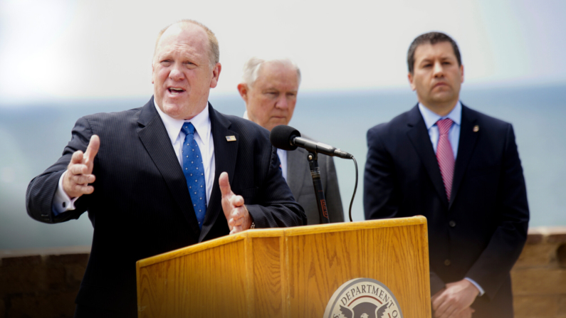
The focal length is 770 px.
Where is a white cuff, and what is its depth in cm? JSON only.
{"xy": [63, 199], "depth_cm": 175.4}
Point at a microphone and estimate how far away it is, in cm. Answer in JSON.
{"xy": [295, 141], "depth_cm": 177.9}
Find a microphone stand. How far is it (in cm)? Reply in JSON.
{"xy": [318, 188], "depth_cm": 173.2}
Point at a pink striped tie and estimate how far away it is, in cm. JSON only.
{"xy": [446, 155], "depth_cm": 248.9}
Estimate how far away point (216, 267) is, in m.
1.537
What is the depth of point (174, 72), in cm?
197.9
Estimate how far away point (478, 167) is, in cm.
245.0
